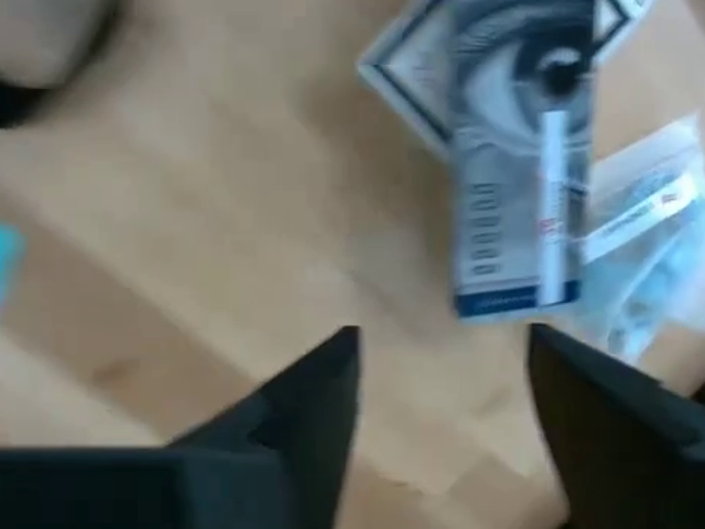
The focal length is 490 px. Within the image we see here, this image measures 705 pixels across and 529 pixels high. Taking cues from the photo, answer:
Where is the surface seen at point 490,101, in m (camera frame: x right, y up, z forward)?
(0.046, 0.054, 0.159)

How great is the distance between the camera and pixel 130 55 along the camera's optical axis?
16.6 centimetres

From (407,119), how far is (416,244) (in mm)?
50

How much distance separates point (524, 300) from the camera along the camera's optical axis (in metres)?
0.182

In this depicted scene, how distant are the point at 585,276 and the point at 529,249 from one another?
53mm

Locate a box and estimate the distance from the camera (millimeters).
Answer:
(514, 159), 166 millimeters

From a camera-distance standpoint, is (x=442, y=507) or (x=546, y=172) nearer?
(x=546, y=172)

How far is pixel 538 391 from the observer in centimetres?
9.5

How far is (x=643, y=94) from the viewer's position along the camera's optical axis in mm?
200

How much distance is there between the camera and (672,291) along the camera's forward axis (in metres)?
0.214

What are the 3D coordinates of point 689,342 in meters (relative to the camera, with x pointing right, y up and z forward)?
(0.177, -0.041, 0.239)

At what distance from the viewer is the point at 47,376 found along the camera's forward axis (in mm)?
189

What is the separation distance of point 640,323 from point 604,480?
18.2cm

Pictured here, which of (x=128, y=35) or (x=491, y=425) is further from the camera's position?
(x=491, y=425)

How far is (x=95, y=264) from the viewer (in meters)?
0.182

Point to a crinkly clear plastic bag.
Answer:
[660,250]

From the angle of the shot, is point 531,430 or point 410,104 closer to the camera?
point 410,104

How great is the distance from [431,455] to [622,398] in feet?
0.576

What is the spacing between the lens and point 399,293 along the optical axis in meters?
0.203
